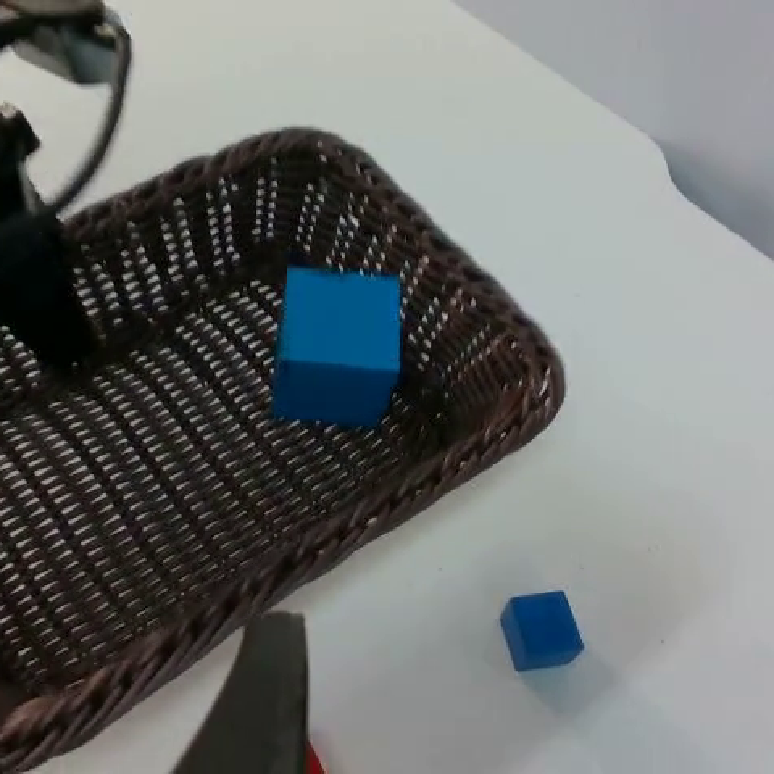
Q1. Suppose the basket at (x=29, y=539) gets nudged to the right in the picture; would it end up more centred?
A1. Yes.

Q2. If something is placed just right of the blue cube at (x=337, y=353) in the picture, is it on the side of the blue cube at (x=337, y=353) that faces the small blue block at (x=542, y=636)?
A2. Yes.

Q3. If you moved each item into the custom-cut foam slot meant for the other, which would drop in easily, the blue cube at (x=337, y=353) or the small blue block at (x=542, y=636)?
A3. The small blue block.

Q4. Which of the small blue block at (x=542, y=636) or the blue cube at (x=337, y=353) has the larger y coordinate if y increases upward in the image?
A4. The blue cube.

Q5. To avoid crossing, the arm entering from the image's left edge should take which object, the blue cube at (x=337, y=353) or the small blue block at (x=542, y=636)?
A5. The blue cube.

